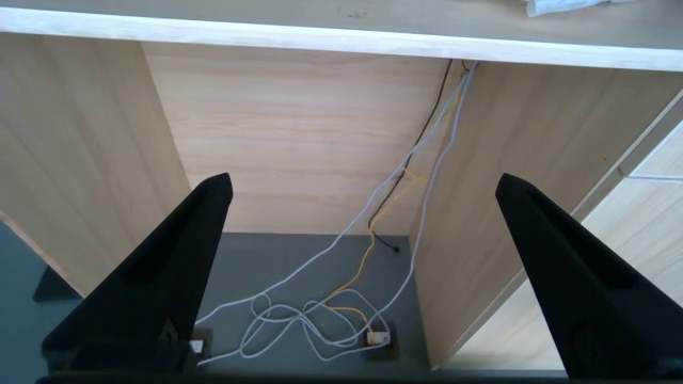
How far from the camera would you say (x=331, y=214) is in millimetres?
1244

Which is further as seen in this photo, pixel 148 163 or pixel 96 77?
pixel 148 163

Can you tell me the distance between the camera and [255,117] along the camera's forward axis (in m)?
0.937

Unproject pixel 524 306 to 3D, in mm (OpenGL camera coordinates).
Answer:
(355, -202, -708)

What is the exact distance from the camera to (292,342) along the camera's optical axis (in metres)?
1.090

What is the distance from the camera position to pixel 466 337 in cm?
85.2

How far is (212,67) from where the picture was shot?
0.831 meters

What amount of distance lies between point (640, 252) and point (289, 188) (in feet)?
2.831

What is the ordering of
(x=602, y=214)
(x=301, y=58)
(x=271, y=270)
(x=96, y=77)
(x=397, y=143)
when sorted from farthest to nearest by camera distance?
(x=271, y=270) → (x=397, y=143) → (x=301, y=58) → (x=96, y=77) → (x=602, y=214)

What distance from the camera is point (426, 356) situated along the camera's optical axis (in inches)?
43.15

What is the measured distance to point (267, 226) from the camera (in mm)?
1283

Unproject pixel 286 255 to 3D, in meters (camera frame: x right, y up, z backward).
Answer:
(-0.198, -0.183, -1.261)

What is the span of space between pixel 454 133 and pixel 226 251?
0.851 m

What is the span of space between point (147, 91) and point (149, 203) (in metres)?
0.262

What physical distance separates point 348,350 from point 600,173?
0.845 metres

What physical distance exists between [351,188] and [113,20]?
95.3 cm

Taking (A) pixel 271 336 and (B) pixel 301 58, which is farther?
(A) pixel 271 336

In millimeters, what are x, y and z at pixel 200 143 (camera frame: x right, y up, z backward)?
(-396, 167, -991)

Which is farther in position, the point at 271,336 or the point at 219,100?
the point at 271,336

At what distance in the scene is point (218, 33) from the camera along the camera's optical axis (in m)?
0.214

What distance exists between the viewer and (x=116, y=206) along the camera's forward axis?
2.402 ft

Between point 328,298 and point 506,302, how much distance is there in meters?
0.612

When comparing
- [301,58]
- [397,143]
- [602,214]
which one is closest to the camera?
[602,214]
